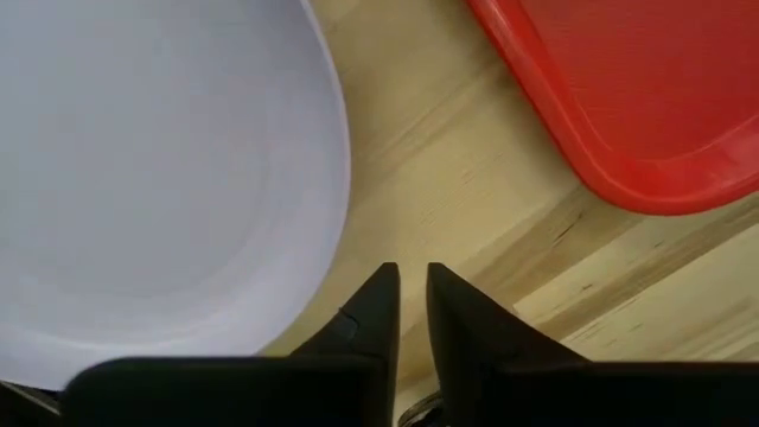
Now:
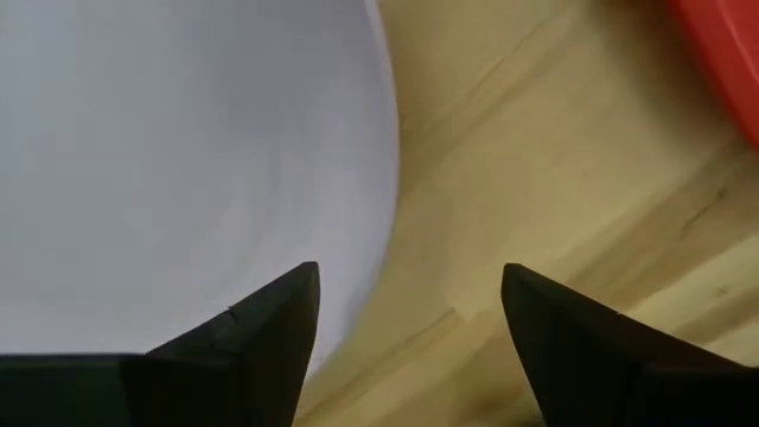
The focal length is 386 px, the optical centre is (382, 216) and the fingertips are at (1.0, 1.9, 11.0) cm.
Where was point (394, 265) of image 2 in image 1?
[348, 256]
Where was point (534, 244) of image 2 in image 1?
[452, 245]
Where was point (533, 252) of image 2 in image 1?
[451, 250]
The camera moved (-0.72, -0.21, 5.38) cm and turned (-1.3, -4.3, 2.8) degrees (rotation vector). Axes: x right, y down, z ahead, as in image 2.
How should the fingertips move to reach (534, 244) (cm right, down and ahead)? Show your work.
In image 1: (452, 245)
Lens distortion: small
Corrected for the turn = (452, 245) rotated by (1.3, 4.3, -2.8) degrees = (483, 232)
Disparity in x = 483 - 534 = -51 px
Pixels from centre = 483 - 382 = 101 px
Depth = (focal length * move right - pixels from centre * move ahead) / disparity = (386 * (-0.72) - 101 * 5.38) / (-51) = (-277.92 - 543.38) / (-51) = -821.3 / (-51) = 16.1 cm
Right of the camera = (x - centre x) * depth / focal length = (534 - 382) * 16.1 / 386 = 6.3 cm
Down from the camera = (y - centre y) * depth / focal length = (244 - 216) * 16.1 / 386 = 1.2 cm
From the fingertips = (right, down, depth) - fingertips = (6.3, 1.2, 16.1) - (1.0, 1.9, 11.0) = (5.3, -0.7, 5.1) cm
Between the fingers? no
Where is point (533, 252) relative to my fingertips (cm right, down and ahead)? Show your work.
In image 1: (451, 250)
Lens distortion: small
Corrected for the turn = (451, 250) rotated by (1.3, 4.3, -2.8) degrees = (483, 238)
Disparity in x = 483 - 533 = -50 px
Pixels from centre = 483 - 382 = 101 px
Depth = (focal length * move right - pixels from centre * move ahead) / disparity = (386 * (-0.72) - 101 * 5.38) / (-50) = (-277.92 - 543.38) / (-50) = -821.3 / (-50) = 16.4 cm
Right of the camera = (x - centre x) * depth / focal length = (533 - 382) * 16.4 / 386 = 6.4 cm
Down from the camera = (y - centre y) * depth / focal length = (252 - 216) * 16.4 / 386 = 1.5 cm
From the fingertips = (right, down, depth) - fingertips = (6.4, 1.5, 16.4) - (1.0, 1.9, 11.0) = (5.4, -0.4, 5.4) cm
Between the fingers? no
